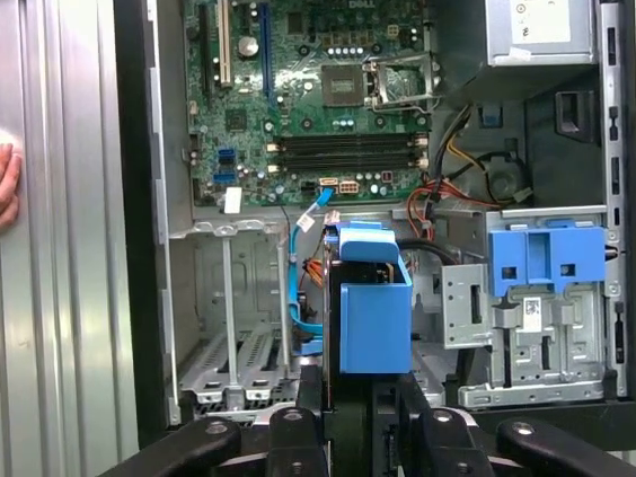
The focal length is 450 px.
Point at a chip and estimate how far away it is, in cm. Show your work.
Pixel: (343, 81)
Edge pixels: (342, 65), (342, 106)
Apparent size = 106 − 65 = 41 px
Actual size ≈ 4.1 cm
Depth = focal length × actual size ÷ apparent size = 450 × 4.1 ÷ 41 = 45.0 cm
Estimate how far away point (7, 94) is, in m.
0.461
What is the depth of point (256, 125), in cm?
45.2
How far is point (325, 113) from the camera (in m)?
0.456
